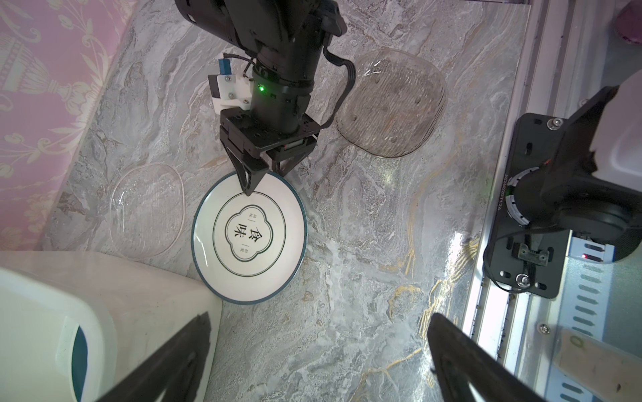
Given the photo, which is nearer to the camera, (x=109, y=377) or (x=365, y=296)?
(x=109, y=377)

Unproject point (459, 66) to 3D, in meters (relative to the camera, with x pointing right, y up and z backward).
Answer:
(0.200, 0.172, -0.318)

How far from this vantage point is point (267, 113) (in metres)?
0.23

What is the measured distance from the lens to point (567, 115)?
11.07 inches

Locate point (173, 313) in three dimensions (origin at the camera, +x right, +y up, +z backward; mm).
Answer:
(-161, -119, -249)

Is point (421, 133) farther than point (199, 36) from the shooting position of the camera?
No

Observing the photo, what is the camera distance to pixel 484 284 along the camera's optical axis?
272 millimetres

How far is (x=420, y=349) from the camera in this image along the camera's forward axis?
0.27m

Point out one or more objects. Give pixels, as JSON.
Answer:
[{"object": "clear glass plate", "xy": [147, 208]}]

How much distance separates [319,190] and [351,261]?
0.342 feet

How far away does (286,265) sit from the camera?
31.7 centimetres

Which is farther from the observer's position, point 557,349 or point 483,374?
point 557,349

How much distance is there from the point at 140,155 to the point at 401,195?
45.5 centimetres

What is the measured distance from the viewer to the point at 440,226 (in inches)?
11.45

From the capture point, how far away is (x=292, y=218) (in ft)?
1.07

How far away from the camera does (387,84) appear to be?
335 millimetres

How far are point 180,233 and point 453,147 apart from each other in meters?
0.43

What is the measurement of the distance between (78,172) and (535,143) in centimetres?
74.7
